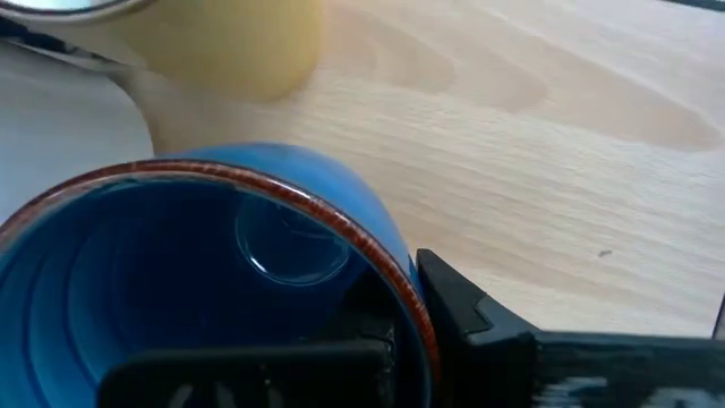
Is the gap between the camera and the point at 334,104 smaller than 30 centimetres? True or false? True.
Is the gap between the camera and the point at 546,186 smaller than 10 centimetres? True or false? False.
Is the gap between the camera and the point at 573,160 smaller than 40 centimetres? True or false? True.
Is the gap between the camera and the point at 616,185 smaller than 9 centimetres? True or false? False.
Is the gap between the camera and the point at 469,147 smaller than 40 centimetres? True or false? True.
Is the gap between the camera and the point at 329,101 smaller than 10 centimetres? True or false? False.
